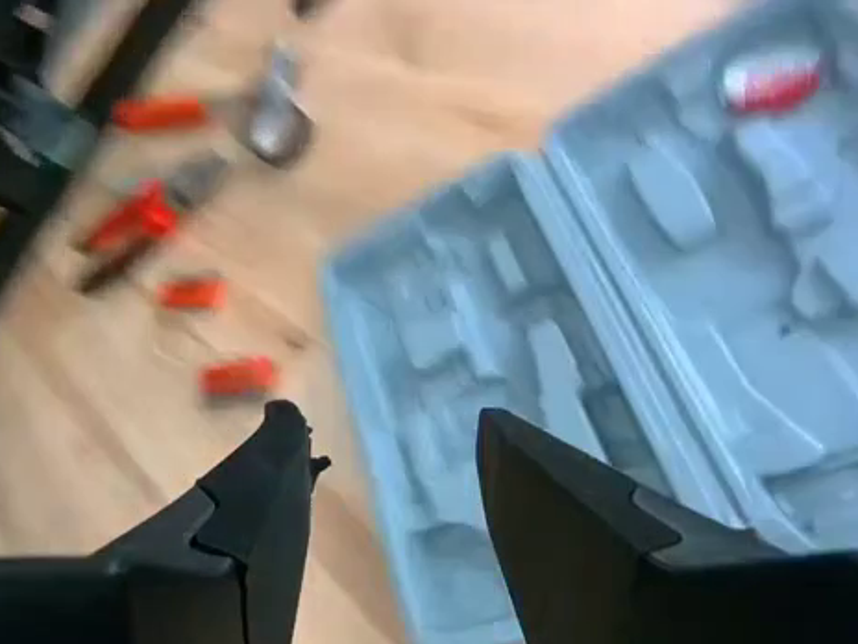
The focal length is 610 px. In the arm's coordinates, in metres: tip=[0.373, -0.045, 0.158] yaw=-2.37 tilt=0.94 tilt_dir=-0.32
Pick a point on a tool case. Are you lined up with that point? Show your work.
Tool case: pixel (655, 287)
Spot straight below the gripper: (596, 534)
Offset right in the image ~ 0.040 m
Offset up in the image ~ 0.097 m
Image right, in the arm's axes = (cos(yaw), sin(yaw)) = (cos(-2.37), sin(-2.37)) = (-0.717, -0.697)
Image up, in the arm's axes = (-sin(yaw), cos(yaw)) = (0.697, -0.717)
Move = offset right * image right + offset up * image up = 0.040 * (-0.717, -0.697) + 0.097 * (0.697, -0.717) = (0.039, -0.097) m
Target = tip + move = (0.373, -0.045) + (0.039, -0.097) = (0.412, -0.142) m
Distance to move = sqrt(0.039**2 + (-0.097)**2) = 0.105 m
Lined up (within 0.02 m)? 0.105 >= 0.02, so no
